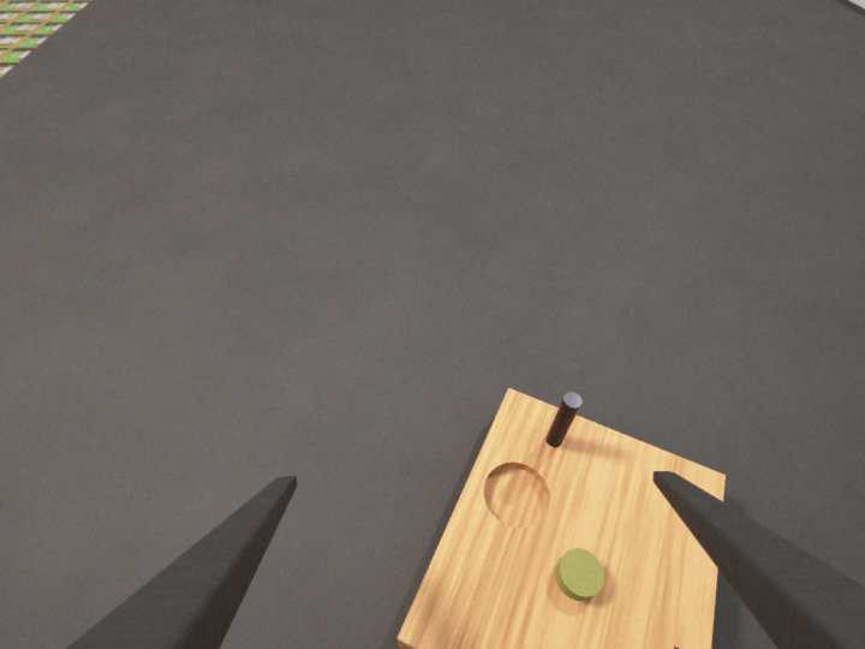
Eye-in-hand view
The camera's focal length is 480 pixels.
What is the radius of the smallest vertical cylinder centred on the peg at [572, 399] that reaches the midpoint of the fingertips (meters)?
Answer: 0.061
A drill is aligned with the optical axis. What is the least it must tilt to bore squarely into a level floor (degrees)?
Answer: 40
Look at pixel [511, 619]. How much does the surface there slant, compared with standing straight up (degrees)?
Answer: 90
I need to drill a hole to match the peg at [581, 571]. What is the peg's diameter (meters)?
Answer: 0.016
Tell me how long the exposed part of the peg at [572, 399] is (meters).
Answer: 0.035
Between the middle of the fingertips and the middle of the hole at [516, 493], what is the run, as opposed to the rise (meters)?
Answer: 0.030
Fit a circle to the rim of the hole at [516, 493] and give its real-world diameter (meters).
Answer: 0.028
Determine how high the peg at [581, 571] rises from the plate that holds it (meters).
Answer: 0.008
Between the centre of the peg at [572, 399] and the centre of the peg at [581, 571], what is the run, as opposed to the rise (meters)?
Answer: 0.057
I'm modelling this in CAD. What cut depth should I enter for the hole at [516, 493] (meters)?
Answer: 0.006
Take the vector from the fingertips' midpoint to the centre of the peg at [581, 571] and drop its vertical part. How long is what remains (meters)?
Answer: 0.046
